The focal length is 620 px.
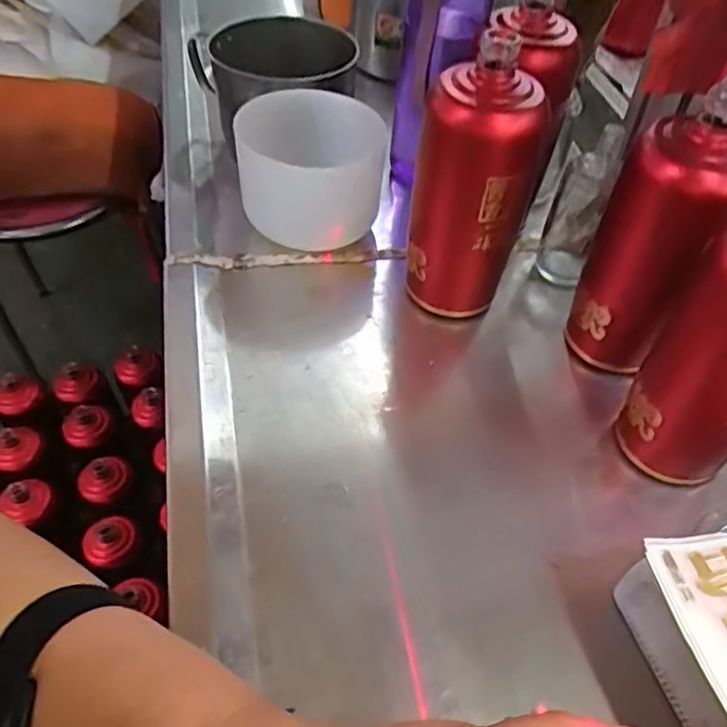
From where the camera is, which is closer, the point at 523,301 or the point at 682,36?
the point at 682,36

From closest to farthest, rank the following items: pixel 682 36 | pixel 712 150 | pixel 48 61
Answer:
pixel 712 150 → pixel 682 36 → pixel 48 61

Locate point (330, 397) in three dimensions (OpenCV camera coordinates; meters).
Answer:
(-0.023, 0.027, 0.448)

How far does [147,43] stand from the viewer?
1.41m

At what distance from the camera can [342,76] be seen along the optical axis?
587mm

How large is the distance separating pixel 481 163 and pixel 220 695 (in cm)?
34.8

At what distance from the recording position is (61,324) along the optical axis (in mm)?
1539

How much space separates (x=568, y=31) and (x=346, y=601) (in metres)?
0.43

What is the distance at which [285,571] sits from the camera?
34.7 centimetres

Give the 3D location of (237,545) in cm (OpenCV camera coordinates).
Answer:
(-7.4, 10.8, 35.5)

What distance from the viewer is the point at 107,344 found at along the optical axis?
61.63 inches

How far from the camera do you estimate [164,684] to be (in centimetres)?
21.6

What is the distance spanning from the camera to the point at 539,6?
49.2 centimetres

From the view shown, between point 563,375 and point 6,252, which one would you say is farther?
point 6,252

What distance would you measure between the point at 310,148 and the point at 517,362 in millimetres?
252

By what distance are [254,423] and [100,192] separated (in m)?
0.78

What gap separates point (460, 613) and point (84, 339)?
4.692 feet

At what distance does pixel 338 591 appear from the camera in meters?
0.34

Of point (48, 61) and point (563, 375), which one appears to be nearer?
point (563, 375)

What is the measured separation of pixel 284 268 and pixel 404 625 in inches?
12.71

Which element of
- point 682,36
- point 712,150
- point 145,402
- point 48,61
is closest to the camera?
point 712,150

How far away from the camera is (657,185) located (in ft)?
1.32

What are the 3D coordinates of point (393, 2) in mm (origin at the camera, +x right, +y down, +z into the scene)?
(34, -366, 721)
